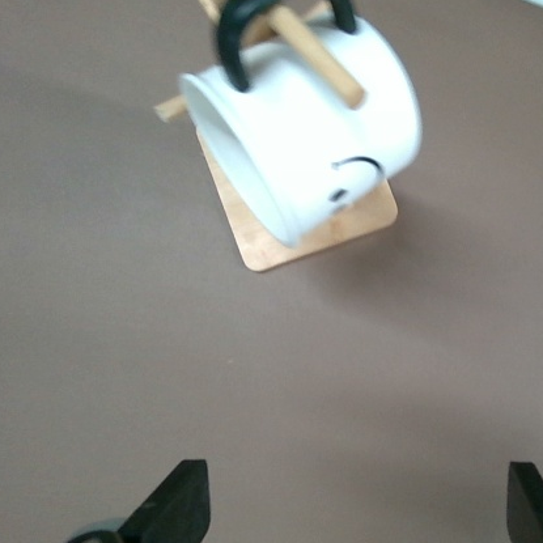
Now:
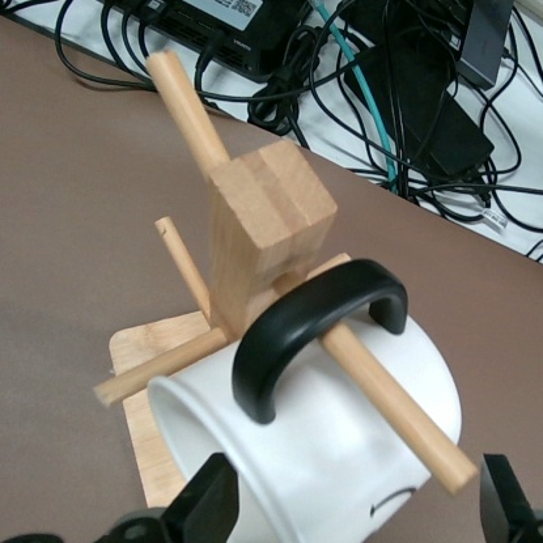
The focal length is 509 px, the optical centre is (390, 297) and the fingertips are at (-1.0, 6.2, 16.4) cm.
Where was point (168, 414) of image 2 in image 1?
[205, 122]
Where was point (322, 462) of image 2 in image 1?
[290, 122]
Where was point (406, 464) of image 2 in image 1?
[362, 137]
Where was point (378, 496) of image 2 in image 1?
[339, 156]
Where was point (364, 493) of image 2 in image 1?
[324, 148]
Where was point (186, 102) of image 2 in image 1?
out of view
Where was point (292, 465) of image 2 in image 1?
[268, 122]
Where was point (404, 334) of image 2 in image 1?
[358, 34]
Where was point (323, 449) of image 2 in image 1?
[291, 113]
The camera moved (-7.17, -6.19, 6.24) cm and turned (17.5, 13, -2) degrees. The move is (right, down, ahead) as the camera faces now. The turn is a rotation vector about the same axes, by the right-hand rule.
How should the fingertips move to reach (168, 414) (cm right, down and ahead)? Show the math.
Match in image 1: (205, 122)
Lens distortion: small
Corrected for the turn = (205, 122) rotated by (-17.5, -13, 2) degrees = (80, 266)
Disparity in y = 266 − 414 = -148 px
Pixels from centre = 266 − 297 = -31 px
Depth = (focal length × move down − pixels from centre × move ahead) / disparity = (509 × (-6.19) − (-31) × 6.24) / (-148) = (-3150.71 − (-193.44)) / (-148) = -2957.27 / (-148) = 20.0 cm
Right of the camera = (x − centre x) × depth / focal length = (168 − 390) × 20.0 / 509 = -8.7 cm
Down from the camera = (y − centre y) × depth / focal length = (414 − 297) × 20.0 / 509 = 4.6 cm
From the fingertips = (right, down, depth) − fingertips = (-8.7, 4.6, 20.0) − (-1.0, 6.2, 16.4) = (-7.7, -1.6, 3.6) cm
Between the fingers? no
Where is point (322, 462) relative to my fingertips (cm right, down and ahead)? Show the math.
Match in image 1: (290, 122)
Lens distortion: small
Corrected for the turn = (290, 122) rotated by (-17.5, -13, 2) degrees = (175, 273)
Disparity in y = 273 − 462 = -189 px
Pixels from centre = 273 − 297 = -24 px
Depth = (focal length × move down − pixels from centre × move ahead) / disparity = (509 × (-6.19) − (-24) × 6.24) / (-189) = (-3150.71 − (-149.76)) / (-189) = -3000.95 / (-189) = 15.9 cm
Right of the camera = (x − centre x) × depth / focal length = (322 − 390) × 15.9 / 509 = -2.1 cm
Down from the camera = (y − centre y) × depth / focal length = (462 − 297) × 15.9 / 509 = 5.2 cm
From the fingertips = (right, down, depth) − fingertips = (-2.1, 5.2, 15.9) − (-1.0, 6.2, 16.4) = (-1.1, -1.0, -0.5) cm
Between the fingers? maybe
